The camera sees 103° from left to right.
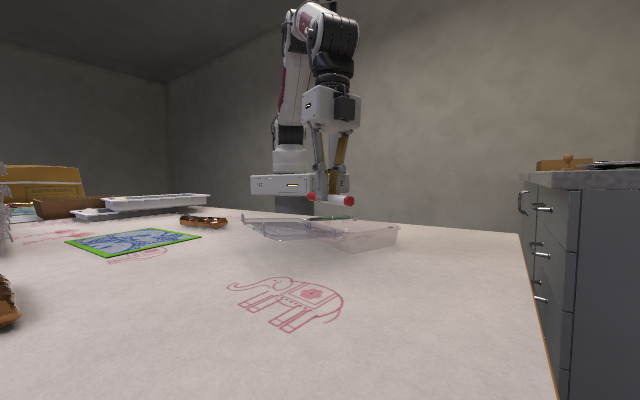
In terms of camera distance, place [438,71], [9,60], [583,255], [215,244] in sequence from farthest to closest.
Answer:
[9,60], [438,71], [583,255], [215,244]

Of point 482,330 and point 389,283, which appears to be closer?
point 482,330

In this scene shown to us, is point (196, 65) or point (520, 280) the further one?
point (196, 65)

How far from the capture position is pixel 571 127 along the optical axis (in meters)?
1.70

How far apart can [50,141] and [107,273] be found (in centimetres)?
497.8

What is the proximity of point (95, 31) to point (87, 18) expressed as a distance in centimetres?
28.0

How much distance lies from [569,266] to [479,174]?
1.66m

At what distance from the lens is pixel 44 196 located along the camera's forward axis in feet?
4.50

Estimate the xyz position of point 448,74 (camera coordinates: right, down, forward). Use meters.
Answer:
(1.048, -1.023, 2.086)

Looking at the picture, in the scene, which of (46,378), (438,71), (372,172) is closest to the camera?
(46,378)

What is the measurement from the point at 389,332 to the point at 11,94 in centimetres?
538.4

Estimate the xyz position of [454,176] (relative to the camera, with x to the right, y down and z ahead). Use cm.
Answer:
(111.5, -19.5, 212.0)

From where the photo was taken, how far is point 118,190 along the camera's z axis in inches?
170.03

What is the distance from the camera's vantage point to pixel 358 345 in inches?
6.89

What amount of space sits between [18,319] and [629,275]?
36.32 inches

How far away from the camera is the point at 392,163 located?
7.923 feet

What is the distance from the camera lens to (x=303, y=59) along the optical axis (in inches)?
30.45

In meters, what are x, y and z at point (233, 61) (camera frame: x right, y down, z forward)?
(-1.228, -1.966, 3.632)

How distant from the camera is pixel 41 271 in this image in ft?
1.10

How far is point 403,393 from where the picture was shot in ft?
0.45

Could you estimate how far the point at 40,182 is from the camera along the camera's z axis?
1.35 meters

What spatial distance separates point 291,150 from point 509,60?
6.197ft
